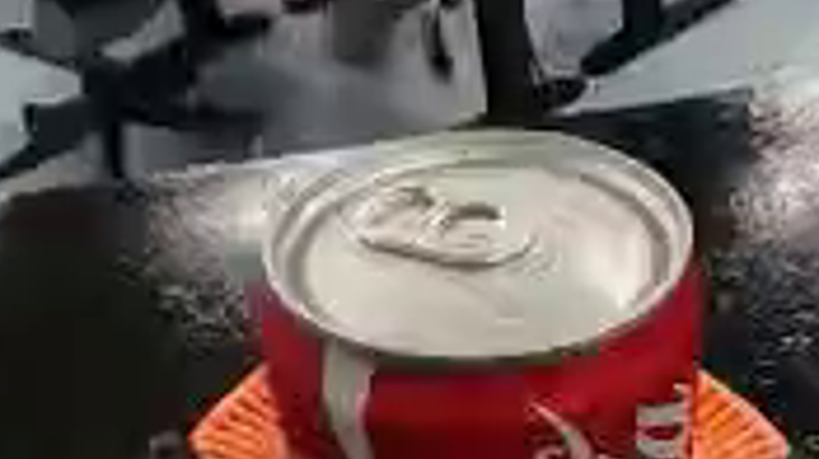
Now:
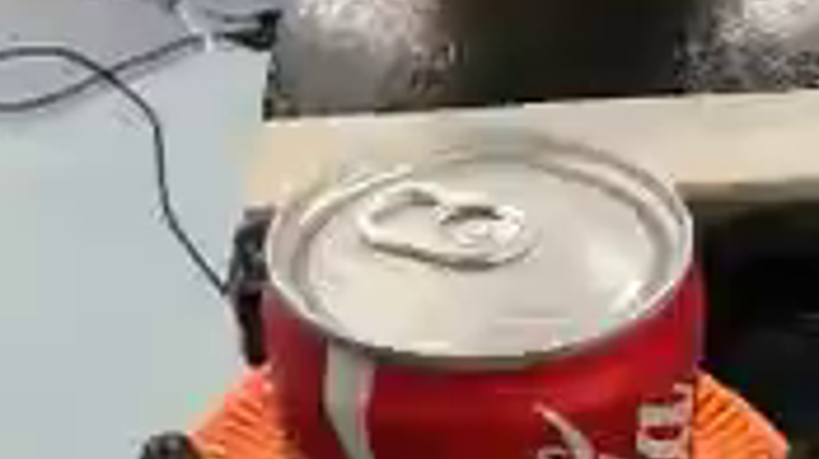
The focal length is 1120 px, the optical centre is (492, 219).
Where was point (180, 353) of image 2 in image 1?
out of view
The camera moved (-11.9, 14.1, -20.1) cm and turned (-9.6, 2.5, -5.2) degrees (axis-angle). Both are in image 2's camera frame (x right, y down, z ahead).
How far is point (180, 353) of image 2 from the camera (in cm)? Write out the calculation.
In image 1: out of view, so can't triangulate
Depth ≈ 141.1 cm
